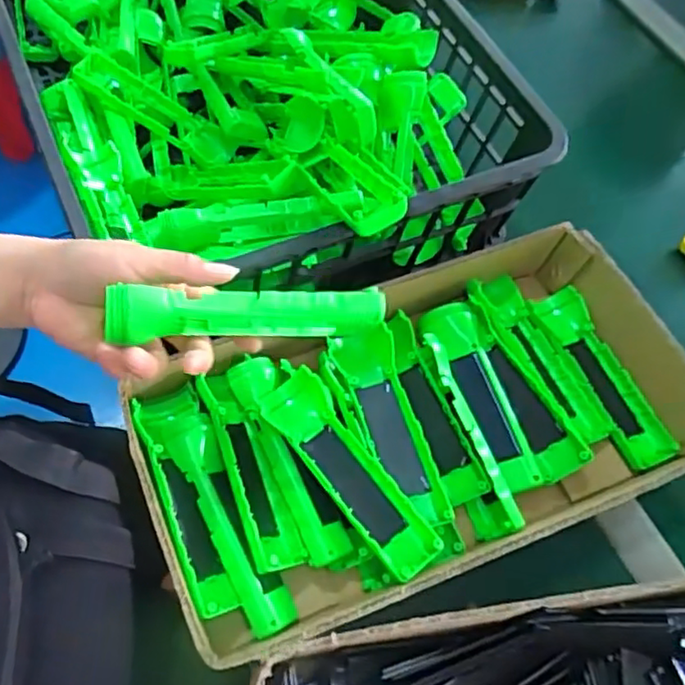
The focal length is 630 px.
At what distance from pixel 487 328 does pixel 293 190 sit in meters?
0.203

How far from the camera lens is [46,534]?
1.134 feet

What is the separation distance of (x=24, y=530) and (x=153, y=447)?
124 mm

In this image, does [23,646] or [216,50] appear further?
[216,50]

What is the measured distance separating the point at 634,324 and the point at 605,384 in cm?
5.8

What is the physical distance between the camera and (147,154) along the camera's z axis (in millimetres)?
617

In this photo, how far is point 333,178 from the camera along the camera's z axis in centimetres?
59.3

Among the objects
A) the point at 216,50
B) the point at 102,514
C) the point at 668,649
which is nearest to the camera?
the point at 102,514

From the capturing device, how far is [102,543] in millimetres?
379

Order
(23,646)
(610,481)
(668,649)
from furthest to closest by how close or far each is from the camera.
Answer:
(610,481)
(668,649)
(23,646)

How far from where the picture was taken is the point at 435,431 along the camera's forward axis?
1.772 feet

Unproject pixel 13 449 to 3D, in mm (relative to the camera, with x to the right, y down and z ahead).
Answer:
(-201, 66, 354)

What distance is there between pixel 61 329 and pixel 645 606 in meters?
0.426

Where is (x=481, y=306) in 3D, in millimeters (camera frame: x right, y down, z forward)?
(115, -31, 571)

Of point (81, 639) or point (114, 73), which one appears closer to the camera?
point (81, 639)

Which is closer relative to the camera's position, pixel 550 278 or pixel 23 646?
pixel 23 646

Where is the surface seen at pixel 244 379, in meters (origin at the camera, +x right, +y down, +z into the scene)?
(-0.081, 0.030, 0.496)

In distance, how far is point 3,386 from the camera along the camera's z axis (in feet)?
1.560

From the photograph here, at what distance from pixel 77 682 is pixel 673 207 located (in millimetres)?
1048

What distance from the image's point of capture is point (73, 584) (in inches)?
13.73

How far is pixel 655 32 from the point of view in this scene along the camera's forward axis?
0.832m

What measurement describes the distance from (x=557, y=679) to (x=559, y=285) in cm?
33.1

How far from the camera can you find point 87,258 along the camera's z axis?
32.6cm
